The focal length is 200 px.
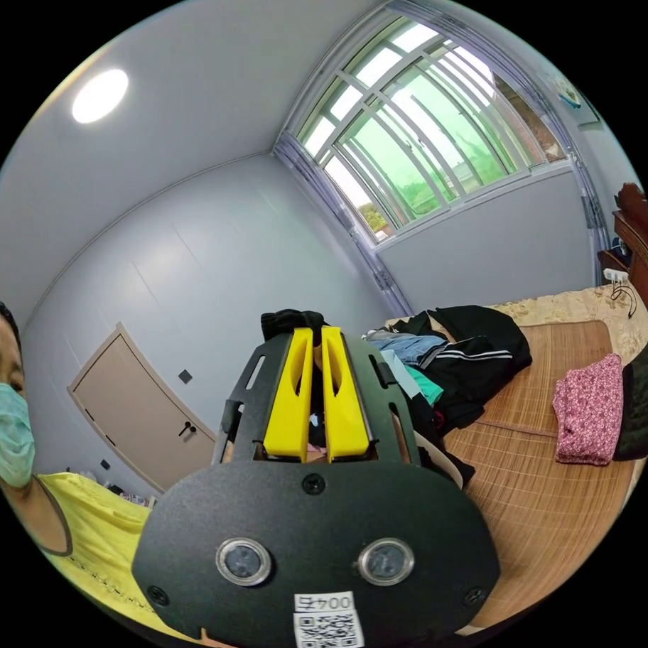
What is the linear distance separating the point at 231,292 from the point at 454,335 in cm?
242.0

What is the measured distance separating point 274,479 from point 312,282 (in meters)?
2.82

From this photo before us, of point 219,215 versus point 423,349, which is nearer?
point 423,349

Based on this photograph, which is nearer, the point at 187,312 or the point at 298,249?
the point at 187,312

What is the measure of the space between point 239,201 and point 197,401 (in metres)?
2.71

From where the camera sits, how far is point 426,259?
2.40 metres

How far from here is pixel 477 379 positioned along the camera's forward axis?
85.5 cm

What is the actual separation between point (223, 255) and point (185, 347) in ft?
4.05

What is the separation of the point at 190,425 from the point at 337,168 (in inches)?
161.85

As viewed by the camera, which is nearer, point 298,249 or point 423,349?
point 423,349

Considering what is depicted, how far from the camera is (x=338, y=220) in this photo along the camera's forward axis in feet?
9.27

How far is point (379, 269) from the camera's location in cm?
300.9

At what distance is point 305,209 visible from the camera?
2.81 m

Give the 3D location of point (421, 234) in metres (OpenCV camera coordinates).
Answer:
(1.255, -1.161, 2.235)

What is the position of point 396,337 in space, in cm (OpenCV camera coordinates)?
(57.2, 10.6, 150.5)

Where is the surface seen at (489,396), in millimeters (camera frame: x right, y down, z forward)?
(911, 384, 816)

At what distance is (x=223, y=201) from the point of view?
2.26 m

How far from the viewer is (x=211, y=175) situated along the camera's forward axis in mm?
2167

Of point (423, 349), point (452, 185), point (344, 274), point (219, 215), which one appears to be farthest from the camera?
point (344, 274)

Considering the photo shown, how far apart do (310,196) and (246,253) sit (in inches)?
57.44

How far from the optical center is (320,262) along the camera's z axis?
2.86 metres

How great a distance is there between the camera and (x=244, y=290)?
235.6 cm

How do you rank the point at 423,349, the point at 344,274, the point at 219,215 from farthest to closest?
1. the point at 344,274
2. the point at 219,215
3. the point at 423,349
